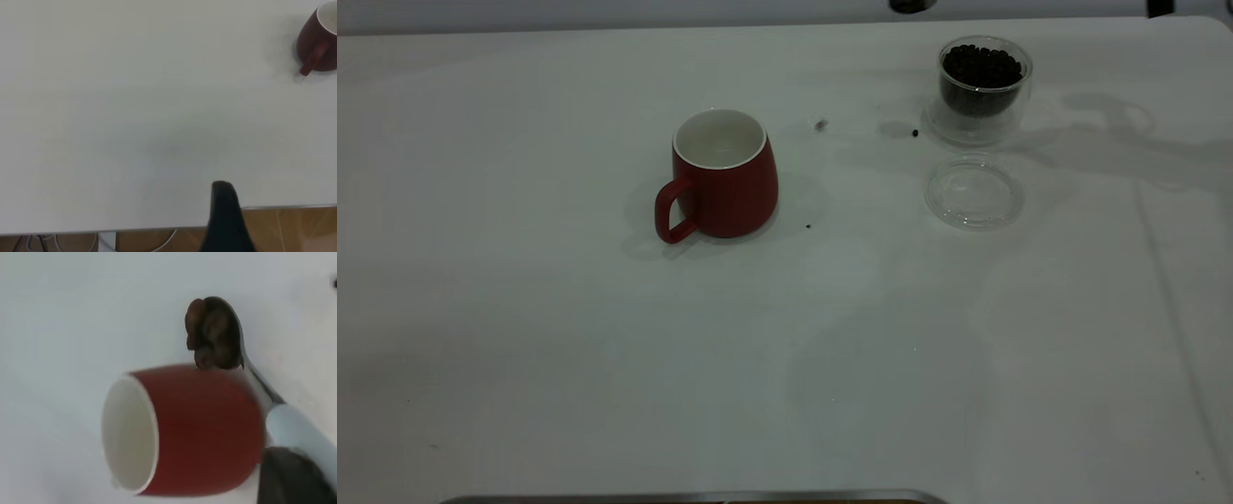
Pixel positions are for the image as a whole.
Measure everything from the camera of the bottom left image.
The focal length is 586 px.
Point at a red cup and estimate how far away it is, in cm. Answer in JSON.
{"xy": [184, 431], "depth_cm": 35.4}
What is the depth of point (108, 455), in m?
0.406
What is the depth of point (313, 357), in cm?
35.5
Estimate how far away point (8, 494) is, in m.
0.846
